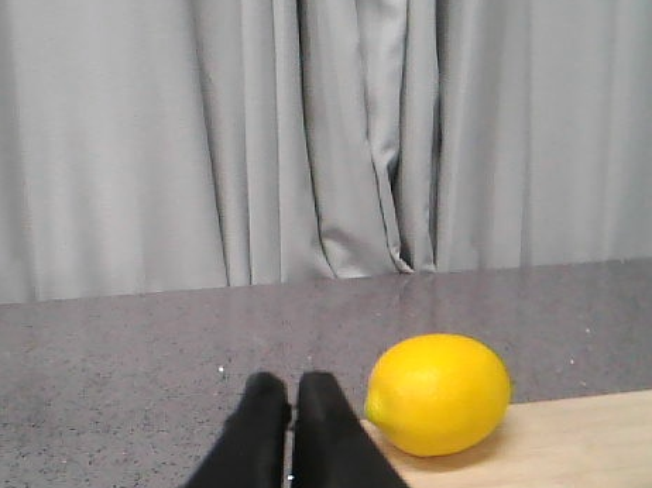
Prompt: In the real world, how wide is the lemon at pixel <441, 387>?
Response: 7.9cm.

